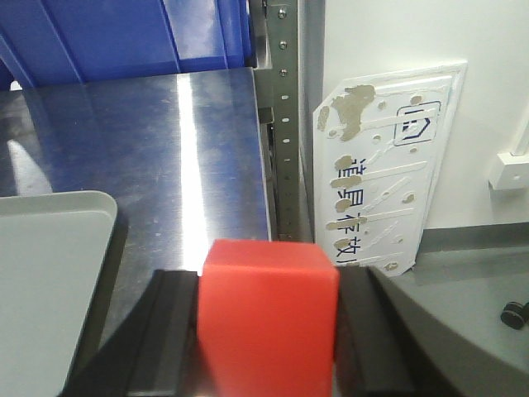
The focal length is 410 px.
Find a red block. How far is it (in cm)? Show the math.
Pixel: (269, 294)
Edge pixels: (198, 317), (334, 322)
Apparent size = √((334 - 198)² + (322 - 317)²) = 136 px
True size ≈ 3.1 cm
Distance from the camera = focal length × true size / apparent size = 410 × 3.1 / 136 = 9.3 cm
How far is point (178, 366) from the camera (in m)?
0.074
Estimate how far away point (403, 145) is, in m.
0.895
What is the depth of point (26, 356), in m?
0.275
